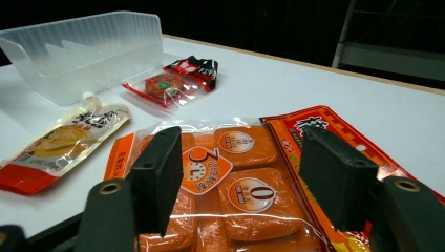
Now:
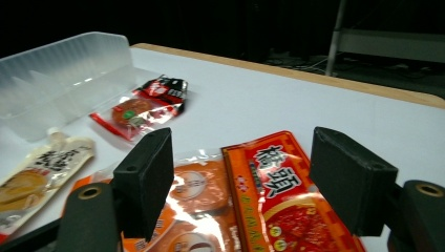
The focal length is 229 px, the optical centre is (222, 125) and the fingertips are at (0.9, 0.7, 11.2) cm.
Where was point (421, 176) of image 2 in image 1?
out of view
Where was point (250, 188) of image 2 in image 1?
[295, 150]
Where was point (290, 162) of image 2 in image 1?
[332, 128]
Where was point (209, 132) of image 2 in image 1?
[245, 105]
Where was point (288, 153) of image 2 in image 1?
[328, 122]
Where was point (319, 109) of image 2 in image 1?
[347, 93]
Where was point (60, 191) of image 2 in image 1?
[103, 145]
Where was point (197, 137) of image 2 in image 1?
[234, 107]
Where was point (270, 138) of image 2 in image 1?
[308, 110]
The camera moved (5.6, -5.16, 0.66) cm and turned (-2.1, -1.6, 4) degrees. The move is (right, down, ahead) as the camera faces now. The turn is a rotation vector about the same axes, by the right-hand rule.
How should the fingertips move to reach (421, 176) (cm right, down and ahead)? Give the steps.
Same point in image 1: out of view, so can't triangulate
Depth ≈ 23.1 cm
Right of the camera ≈ 20.3 cm
Down from the camera ≈ 5.2 cm
Offset = (right, down, depth) − fingertips = (20.3, 5.2, 23.1) − (0.9, 0.7, 11.2) = (19.4, 4.5, 11.9) cm
Between the fingers? no
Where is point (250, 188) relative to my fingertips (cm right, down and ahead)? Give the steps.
Same point in image 1: (295, 150)
Lens distortion: small
With the camera's turn undone = (295, 150) rotated by (2.1, 1.6, -4) degrees = (303, 136)
Parallax in x = 303 − 250 = 53 px
Pixels from centre = 303 − 222 = 81 px
Depth = (focal length × move right − pixels from centre × move ahead) ÷ parallax = (229 × 5.6 − 81 × 0.66) ÷ 53 = (1282.4 − 53.46) ÷ 53 = 1228.94 ÷ 53 = 23.2 cm
Right of the camera = (x − centre x) × depth ÷ focal length = (250 − 222) × 23.2 ÷ 229 = 2.8 cm
Down from the camera = (y − centre y) × depth ÷ focal length = (188 − 125) × 23.2 ÷ 229 = 6.4 cm
Offset = (right, down, depth) − fingertips = (2.8, 6.4, 23.2) − (0.9, 0.7, 11.2) = (1.9, 5.7, 12.0) cm
Between the fingers? no
